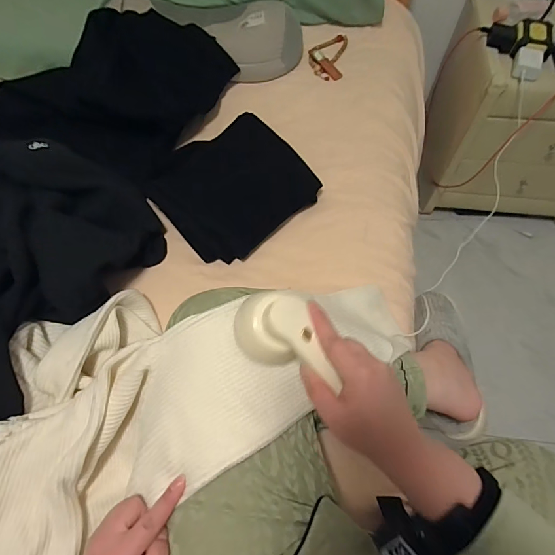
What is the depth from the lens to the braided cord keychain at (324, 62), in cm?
89.6
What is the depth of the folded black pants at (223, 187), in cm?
69.4
